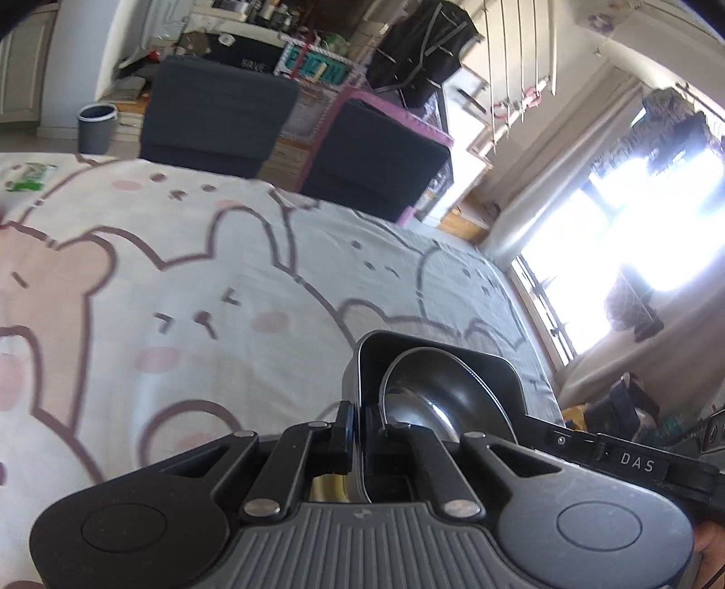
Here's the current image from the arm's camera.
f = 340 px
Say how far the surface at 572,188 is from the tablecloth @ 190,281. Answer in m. approx. 2.974 m
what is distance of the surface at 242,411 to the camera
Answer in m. approx. 0.308 m
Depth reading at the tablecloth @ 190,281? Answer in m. approx. 0.357 m
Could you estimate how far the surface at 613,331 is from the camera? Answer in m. approx. 1.880 m
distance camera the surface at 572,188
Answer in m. approx. 2.257 m
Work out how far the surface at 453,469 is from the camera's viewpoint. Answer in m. approx. 0.075 m
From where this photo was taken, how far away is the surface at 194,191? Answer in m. approx. 0.437 m
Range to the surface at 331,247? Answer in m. approx. 0.519 m
